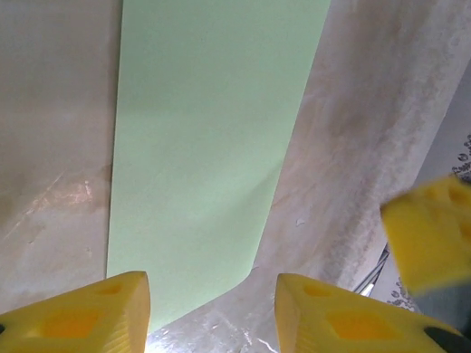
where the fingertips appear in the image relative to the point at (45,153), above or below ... below
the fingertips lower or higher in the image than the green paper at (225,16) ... lower
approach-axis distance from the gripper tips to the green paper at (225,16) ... 63 mm
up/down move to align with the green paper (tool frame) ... 63 mm up
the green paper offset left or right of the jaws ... 4 mm right
